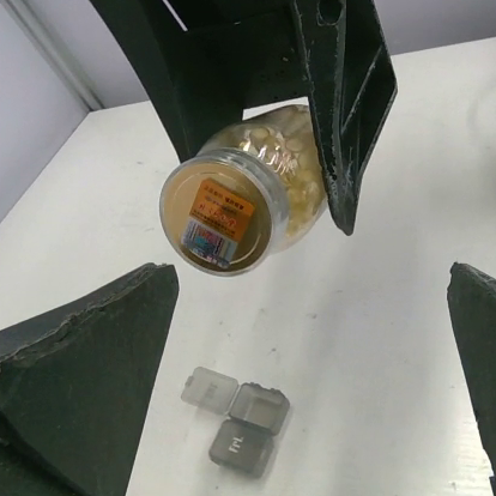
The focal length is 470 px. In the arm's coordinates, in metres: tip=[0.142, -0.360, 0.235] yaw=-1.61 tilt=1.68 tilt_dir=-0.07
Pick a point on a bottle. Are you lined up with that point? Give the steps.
Bottle: at (248, 197)
Where the gripper would land if lowered vertically: (417, 483)
Gap right in the picture ≈ -0.010 m
Gap up in the picture ≈ 0.011 m
Picture right, in the arm's axes = (cos(yaw), sin(yaw)) = (cos(-1.61), sin(-1.61)) = (-0.039, -0.999)
Picture up, in the arm's axes = (-sin(yaw), cos(yaw)) = (0.999, -0.039)
Move = gap right × picture right + gap up × picture up = -0.010 × (-0.039, -0.999) + 0.011 × (0.999, -0.039) = (0.011, 0.010) m
New position = tip + move = (0.142, -0.360) + (0.011, 0.010) = (0.153, -0.350) m
Distance to move = √(0.011² + 0.010²) = 0.015 m
Lined up (within 0.02 m)? 0.015 < 0.02, so yes
